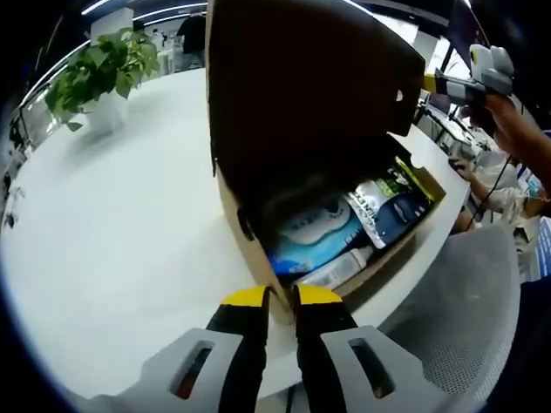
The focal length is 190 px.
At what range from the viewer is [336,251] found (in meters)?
0.19

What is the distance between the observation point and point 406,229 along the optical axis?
0.17 metres

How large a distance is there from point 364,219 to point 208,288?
0.602 ft

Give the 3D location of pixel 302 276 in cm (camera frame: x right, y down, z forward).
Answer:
(2.7, 7.1, 17.6)

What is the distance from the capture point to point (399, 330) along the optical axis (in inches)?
6.03

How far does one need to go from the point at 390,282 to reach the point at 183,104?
2.054ft

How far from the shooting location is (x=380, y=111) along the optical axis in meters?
0.22

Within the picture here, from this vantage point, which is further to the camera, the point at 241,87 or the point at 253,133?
the point at 253,133

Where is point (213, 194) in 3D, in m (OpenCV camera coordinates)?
(-0.090, -0.017, 0.253)

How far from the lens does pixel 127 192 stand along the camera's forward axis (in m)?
0.23

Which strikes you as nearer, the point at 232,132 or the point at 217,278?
the point at 232,132

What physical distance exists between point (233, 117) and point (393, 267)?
0.28m

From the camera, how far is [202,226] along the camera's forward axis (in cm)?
22.2

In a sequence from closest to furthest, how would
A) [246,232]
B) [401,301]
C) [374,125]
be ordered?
[246,232]
[401,301]
[374,125]

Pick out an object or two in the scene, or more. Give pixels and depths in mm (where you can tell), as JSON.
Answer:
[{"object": "soft packets", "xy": [323, 230], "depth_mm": 198}, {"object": "lid", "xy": [302, 84], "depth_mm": 153}, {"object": "shoe box", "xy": [258, 258]}]

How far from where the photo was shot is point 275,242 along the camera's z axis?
191 mm

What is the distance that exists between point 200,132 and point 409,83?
1.334 ft

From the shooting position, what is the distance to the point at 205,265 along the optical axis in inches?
7.63
